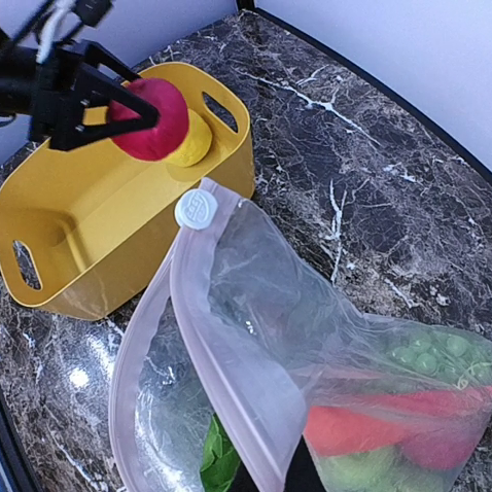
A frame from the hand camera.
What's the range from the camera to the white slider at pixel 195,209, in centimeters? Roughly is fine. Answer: 13
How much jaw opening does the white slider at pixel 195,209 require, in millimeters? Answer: 15
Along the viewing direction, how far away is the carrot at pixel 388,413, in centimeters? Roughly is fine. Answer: 30
